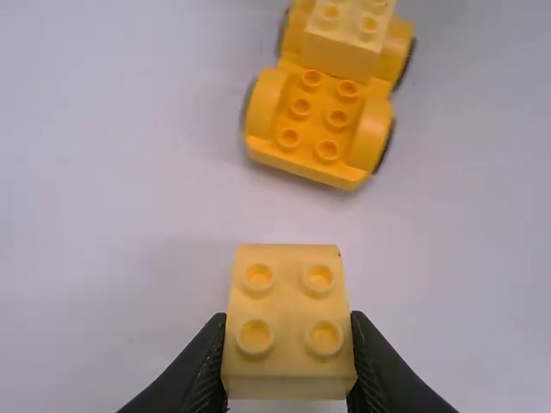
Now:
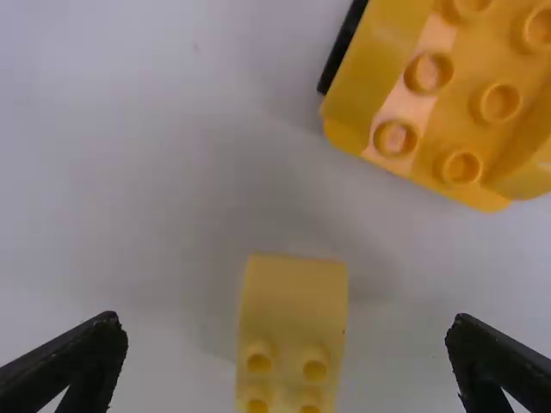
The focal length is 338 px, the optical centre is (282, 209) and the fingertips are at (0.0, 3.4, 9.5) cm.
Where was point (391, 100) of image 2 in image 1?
[281, 122]
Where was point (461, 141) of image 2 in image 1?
[324, 137]
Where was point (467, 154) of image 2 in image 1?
[328, 142]
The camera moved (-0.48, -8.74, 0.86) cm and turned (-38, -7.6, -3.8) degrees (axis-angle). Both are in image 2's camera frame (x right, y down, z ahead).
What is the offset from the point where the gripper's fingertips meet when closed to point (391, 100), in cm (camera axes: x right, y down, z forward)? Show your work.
Match in image 1: (281, 122)
Lens distortion: small
With the camera's turn undone = (281, 122) rotated by (38, 7.6, 3.8) degrees = (361, -233)
Shift in y = -233 − 100 = -333 px
Pixels from centre = -233 − 209 = -442 px
Depth = (focal length × move down − pixels from centre × move ahead) / shift = (338 × (-8.74) − (-442) × 0.86) / (-333) = (-2954.12 − (-380.12)) / (-333) = -2574 / (-333) = 7.7 cm
Right of the camera = (x − centre x) × depth / focal length = (391 − 282) × 7.7 / 338 = 2.5 cm
Down from the camera = (y − centre y) × depth / focal length = (100 − 209) × 7.7 / 338 = -2.5 cm
Offset = (right, down, depth) − fingertips = (2.5, -2.5, 7.7) − (0.0, 3.4, 9.5) = (2.5, -5.9, -1.8) cm
Between the fingers? no
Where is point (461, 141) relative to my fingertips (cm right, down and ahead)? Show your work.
Match in image 1: (324, 137)
Lens distortion: small
With the camera's turn undone = (324, 137) rotated by (38, 7.6, 3.8) degrees = (426, -197)
Shift in y = -197 − 141 = -338 px
Pixels from centre = -197 − 209 = -406 px
Depth = (focal length × move down − pixels from centre × move ahead) / shift = (338 × (-8.74) − (-406) × 0.86) / (-338) = (-2954.12 − (-349.16)) / (-338) = -2604.96 / (-338) = 7.7 cm
Right of the camera = (x − centre x) × depth / focal length = (461 − 282) × 7.7 / 338 = 4.1 cm
Down from the camera = (y − centre y) × depth / focal length = (141 − 209) × 7.7 / 338 = -1.5 cm
Offset = (right, down, depth) − fingertips = (4.1, -1.5, 7.7) − (0.0, 3.4, 9.5) = (4.1, -4.9, -1.8) cm
Between the fingers? no
